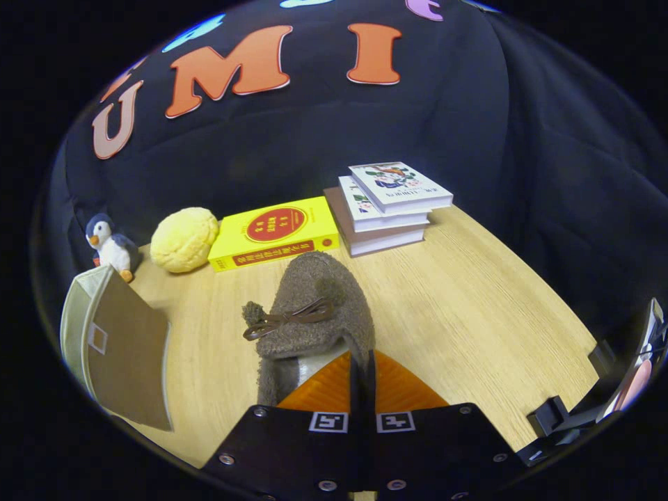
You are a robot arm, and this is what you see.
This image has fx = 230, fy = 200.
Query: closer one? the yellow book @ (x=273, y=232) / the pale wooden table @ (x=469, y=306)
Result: The pale wooden table.
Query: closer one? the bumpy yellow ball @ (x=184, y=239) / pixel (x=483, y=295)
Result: Pixel (x=483, y=295).
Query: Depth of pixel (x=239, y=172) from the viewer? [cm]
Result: 59 cm.
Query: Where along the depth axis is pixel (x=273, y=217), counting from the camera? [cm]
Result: 50 cm.
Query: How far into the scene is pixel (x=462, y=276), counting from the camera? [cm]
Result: 34 cm.
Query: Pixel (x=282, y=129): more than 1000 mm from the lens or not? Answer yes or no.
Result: No.
